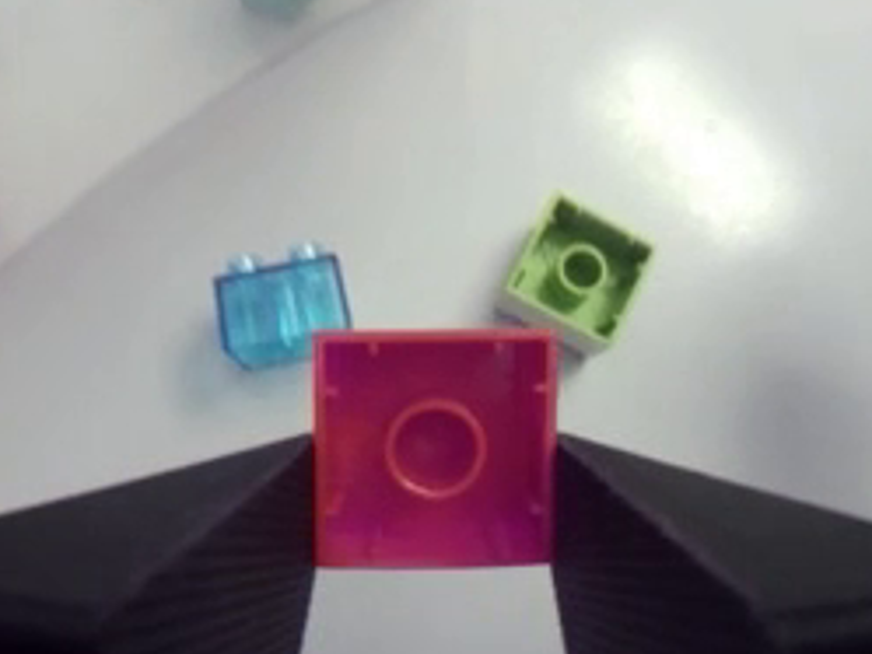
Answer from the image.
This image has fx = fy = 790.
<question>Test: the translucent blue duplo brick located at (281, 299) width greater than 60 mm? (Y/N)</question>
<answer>N</answer>
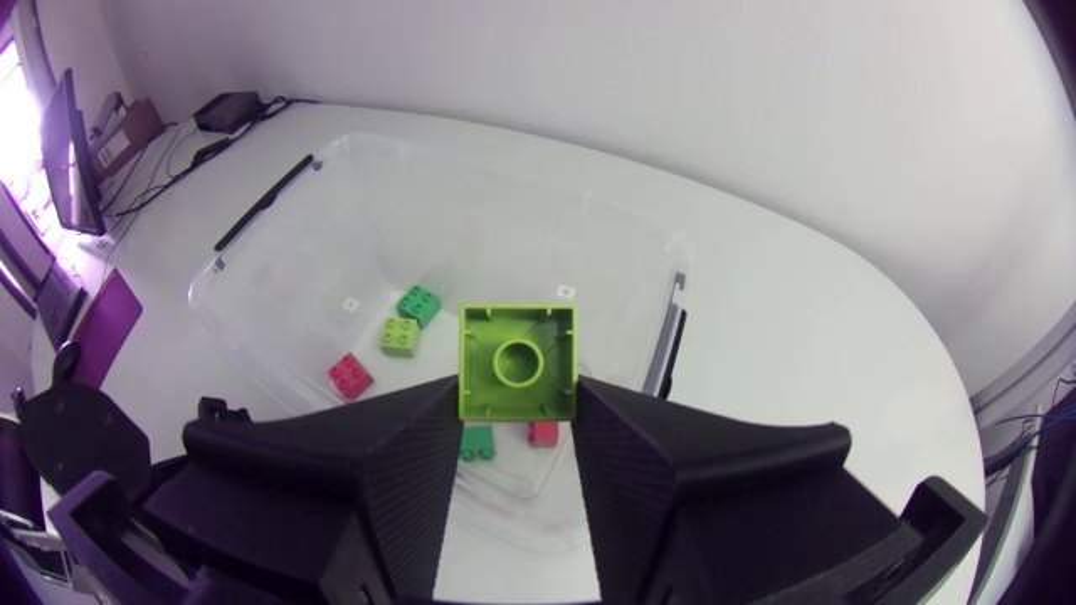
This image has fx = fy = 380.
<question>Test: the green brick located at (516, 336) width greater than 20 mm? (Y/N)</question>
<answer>Y</answer>
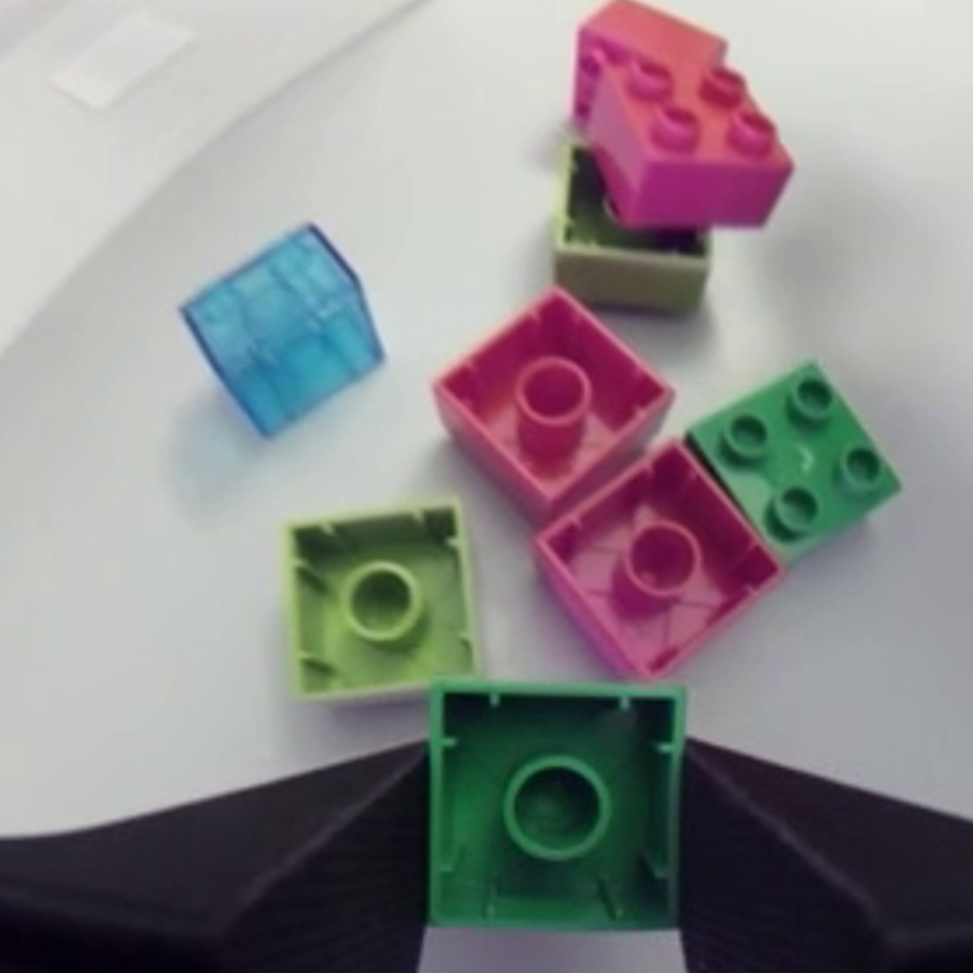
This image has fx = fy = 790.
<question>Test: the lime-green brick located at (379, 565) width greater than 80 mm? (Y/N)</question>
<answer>N</answer>
